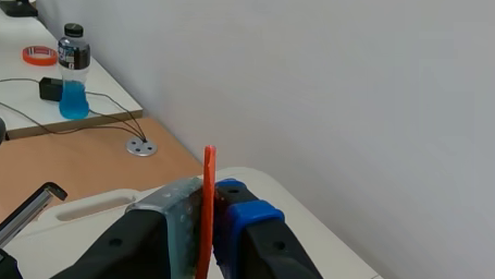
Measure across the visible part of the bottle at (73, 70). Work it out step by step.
Real size ≈ 22.5 cm
Opposite edges: (73, 23), (73, 118)
Size in the image = 118 − 23 = 95 px
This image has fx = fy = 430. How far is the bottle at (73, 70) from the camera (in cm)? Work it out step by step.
Distance from the camera = focal length × real size / size in the image = 430 × 22.5 / 95 = 101.8 cm
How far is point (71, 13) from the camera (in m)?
1.37
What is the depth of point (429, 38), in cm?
56.7
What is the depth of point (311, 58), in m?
0.72
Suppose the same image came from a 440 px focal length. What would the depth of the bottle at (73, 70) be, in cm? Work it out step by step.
Distance from the camera = focal length × real size / size in the image = 440 × 22.5 / 95 = 104.2 cm
